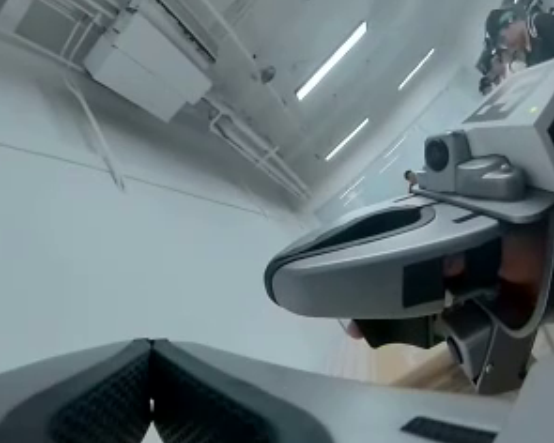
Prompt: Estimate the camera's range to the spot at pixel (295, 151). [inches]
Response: 227.3

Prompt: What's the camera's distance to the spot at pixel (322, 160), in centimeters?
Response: 695.7

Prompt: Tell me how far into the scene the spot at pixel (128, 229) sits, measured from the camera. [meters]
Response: 1.071

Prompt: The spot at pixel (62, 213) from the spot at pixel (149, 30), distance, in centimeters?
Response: 140.0

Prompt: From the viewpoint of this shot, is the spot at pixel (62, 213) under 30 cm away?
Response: Nope

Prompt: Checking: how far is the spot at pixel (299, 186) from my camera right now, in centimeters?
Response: 594.7

